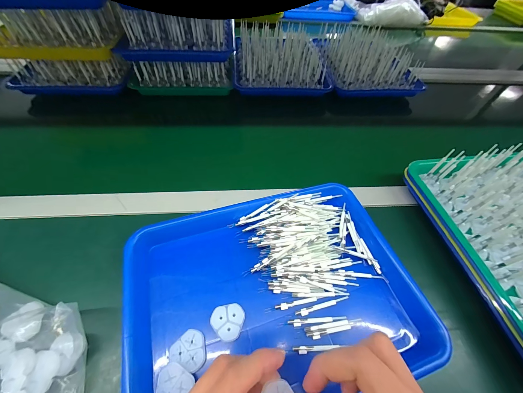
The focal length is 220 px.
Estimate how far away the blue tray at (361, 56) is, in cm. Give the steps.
Edges: (325, 63), (424, 63)
Actual span: about 27.8 cm
Span in the image = 424 - 325 = 99 px
Distance = focal length * actual span / span in the image = 220 * 27.8 / 99 = 61.8 cm
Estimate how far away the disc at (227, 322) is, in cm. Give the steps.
Edges: (227, 304), (227, 342)
Actual span: about 4.3 cm
Span in the image = 342 - 304 = 38 px
Distance = focal length * actual span / span in the image = 220 * 4.3 / 38 = 24.9 cm
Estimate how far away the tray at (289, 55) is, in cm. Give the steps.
Edges: (233, 82), (332, 83)
Actual span: about 27.0 cm
Span in the image = sqrt((332 - 233)^2 + (83 - 82)^2) = 99 px
Distance = focal length * actual span / span in the image = 220 * 27.0 / 99 = 60.0 cm
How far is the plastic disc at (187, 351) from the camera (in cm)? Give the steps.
Edges: (190, 328), (191, 373)
Actual span: about 4.7 cm
Span in the image = sqrt((191 - 190)^2 + (373 - 328)^2) = 45 px
Distance = focal length * actual span / span in the image = 220 * 4.7 / 45 = 23.0 cm
